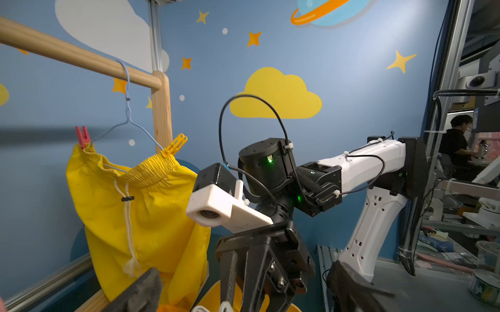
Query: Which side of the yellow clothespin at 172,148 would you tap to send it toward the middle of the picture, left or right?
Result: left
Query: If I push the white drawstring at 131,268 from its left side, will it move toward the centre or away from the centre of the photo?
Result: toward the centre
